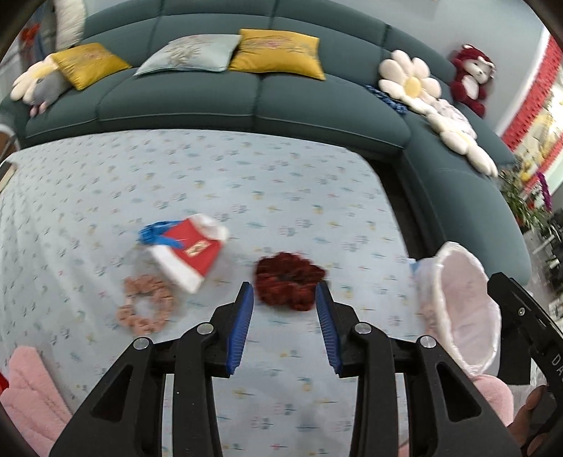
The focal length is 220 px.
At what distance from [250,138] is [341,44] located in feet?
3.639

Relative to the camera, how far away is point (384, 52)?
0.963 meters

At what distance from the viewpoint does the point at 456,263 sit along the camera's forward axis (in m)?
0.359

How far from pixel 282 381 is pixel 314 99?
0.871 meters

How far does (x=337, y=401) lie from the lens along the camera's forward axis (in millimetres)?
193

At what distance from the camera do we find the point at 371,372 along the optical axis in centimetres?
5.5

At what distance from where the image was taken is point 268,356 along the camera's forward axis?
0.216 metres

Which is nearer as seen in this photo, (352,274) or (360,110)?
(352,274)

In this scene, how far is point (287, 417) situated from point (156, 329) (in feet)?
0.573

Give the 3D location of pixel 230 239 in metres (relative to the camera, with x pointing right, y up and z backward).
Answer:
(-0.068, -0.014, -0.291)

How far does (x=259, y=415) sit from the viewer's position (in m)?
0.173

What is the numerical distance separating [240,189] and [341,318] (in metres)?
0.290

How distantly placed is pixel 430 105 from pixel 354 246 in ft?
4.591

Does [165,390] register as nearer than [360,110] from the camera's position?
Yes

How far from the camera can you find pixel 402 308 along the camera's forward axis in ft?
0.903

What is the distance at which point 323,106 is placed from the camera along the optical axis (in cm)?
75.0

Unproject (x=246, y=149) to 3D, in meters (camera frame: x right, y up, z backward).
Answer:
(-0.068, 0.153, -0.406)

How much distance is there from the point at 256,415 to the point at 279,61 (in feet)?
3.601

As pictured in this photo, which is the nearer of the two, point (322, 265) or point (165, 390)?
point (165, 390)

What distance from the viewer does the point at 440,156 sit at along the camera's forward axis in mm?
716

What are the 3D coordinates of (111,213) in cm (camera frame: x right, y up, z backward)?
(-26.5, 2.3, -26.9)

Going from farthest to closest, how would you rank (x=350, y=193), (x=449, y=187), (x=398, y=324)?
(x=449, y=187), (x=350, y=193), (x=398, y=324)

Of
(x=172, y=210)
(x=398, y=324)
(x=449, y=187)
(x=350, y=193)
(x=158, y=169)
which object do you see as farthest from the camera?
(x=449, y=187)
